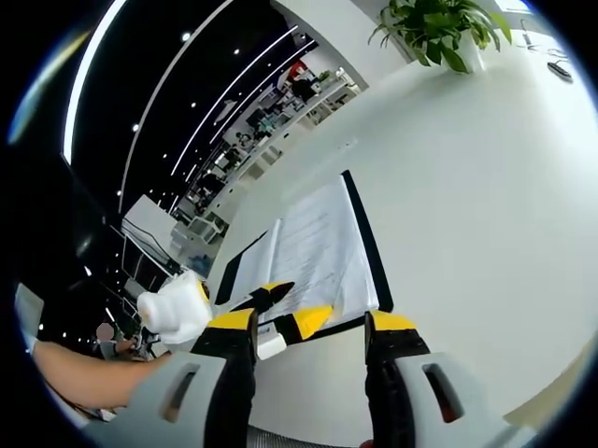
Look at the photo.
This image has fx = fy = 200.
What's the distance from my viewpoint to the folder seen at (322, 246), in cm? The camera is separated from the folder seen at (322, 246) by 30 cm.
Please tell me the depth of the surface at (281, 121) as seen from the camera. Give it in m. Relative to the camera, the surface at (281, 121) sits at a depth of 3.86 m.
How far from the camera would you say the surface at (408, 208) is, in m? From the lens, the surface at (408, 208) is about 0.23 m away.
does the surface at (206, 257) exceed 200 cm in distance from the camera Yes.
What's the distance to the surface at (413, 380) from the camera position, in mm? The estimated depth of the surface at (413, 380) from the camera is 43 mm.
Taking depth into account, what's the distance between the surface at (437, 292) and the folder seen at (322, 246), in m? The straight-line distance between the surface at (437, 292) and the folder seen at (322, 246) is 0.18 m.
